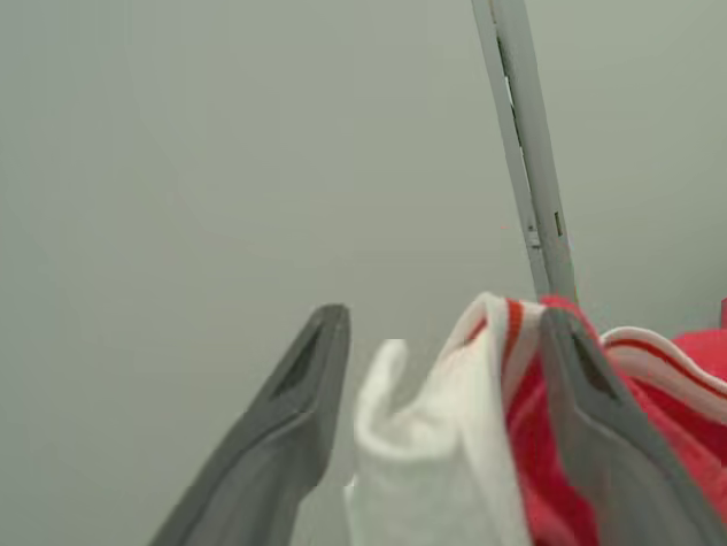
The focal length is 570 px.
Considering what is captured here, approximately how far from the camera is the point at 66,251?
18.33 inches

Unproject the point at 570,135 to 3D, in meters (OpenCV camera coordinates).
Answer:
(0.289, -0.194, 0.756)

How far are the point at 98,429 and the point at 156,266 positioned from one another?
14.7cm

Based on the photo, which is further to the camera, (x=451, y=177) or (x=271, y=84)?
(x=451, y=177)

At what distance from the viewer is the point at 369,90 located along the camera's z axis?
59.6 cm

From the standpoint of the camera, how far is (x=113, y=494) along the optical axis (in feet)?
1.649

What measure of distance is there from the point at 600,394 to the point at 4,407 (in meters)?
0.496

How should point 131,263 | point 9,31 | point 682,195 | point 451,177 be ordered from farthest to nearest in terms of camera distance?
point 682,195
point 451,177
point 131,263
point 9,31

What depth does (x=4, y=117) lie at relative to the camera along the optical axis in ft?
1.421

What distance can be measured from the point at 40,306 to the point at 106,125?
0.497ft

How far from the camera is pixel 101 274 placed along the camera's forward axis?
0.481 m

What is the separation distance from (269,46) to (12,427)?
38.8cm

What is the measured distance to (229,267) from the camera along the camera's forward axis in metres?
0.538

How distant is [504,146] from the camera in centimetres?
70.6

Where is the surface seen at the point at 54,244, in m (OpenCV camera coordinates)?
(-0.239, -0.022, 0.461)

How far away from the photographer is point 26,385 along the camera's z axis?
46.2cm

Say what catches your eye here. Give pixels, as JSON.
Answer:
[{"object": "garment", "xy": [428, 494]}]

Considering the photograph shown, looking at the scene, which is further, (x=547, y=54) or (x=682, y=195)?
(x=682, y=195)
